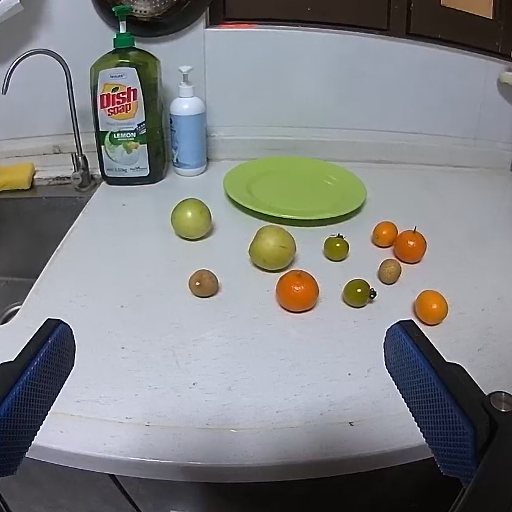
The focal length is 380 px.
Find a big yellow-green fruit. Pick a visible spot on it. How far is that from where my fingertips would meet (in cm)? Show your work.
Where the fingertips would meet: pixel (228, 313), depth ≈ 13.1 cm
Big yellow-green fruit: pixel (272, 245), depth ≈ 39.3 cm
Ahead = object depth − fingertip depth = 39.3 − 13.1 = 26.2 cm
Right of the fingertips ≈ 4.6 cm
Down from the fingertips ≈ -0.3 cm
Total distance = √(ahead² + right² + down²) = √(26.2² + 4.6² + (-0.3)²) = 26.6 cm
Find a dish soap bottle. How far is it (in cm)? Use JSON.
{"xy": [127, 99], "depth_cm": 54.2}
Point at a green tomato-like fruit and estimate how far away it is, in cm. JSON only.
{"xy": [357, 292], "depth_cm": 35.0}
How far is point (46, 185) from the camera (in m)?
0.661
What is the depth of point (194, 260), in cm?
43.2
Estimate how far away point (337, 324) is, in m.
0.338
